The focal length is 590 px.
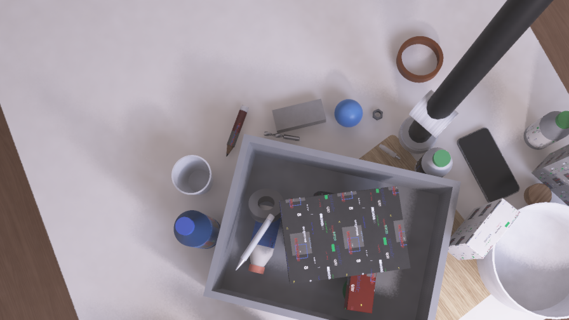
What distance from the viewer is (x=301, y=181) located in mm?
1183

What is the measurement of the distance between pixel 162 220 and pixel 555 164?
75.1 cm

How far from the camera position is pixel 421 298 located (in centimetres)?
111.0

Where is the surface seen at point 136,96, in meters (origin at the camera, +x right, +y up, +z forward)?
(-0.311, 0.133, 1.237)

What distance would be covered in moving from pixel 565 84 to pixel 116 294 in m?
1.47

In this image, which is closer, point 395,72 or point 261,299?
point 261,299

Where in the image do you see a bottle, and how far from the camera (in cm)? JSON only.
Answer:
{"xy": [547, 130], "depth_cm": 107.2}

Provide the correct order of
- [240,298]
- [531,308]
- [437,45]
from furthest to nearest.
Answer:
[437,45] → [531,308] → [240,298]

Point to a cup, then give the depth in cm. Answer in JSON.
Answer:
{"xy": [192, 175], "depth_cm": 119.6}

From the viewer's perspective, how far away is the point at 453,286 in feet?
3.72

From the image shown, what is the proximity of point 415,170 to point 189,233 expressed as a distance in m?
0.47

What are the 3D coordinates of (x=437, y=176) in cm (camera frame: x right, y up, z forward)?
(28.1, -3.0, 108.0)

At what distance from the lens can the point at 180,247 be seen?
3.854ft

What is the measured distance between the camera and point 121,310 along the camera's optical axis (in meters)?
1.16

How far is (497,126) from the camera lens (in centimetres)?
118.5

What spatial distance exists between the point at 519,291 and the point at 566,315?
116 millimetres

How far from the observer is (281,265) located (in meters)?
1.16

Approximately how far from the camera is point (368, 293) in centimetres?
104.7

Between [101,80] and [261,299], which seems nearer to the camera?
[261,299]
